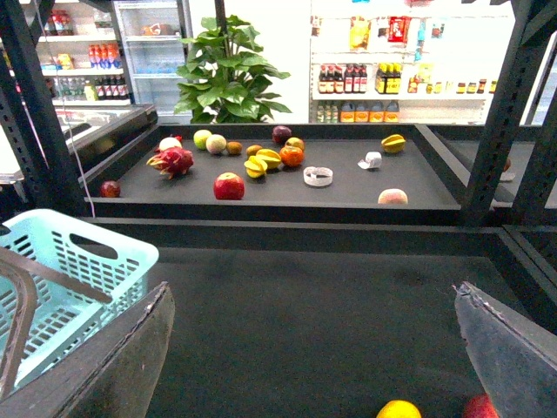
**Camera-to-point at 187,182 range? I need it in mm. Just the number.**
1171

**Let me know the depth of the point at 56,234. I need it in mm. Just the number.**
654

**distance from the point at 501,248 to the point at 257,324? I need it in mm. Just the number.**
561

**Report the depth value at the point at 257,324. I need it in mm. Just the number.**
657

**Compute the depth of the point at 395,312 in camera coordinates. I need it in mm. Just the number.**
674

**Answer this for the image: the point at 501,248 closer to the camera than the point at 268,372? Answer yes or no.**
no

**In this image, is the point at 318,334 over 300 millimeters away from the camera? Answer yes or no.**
yes

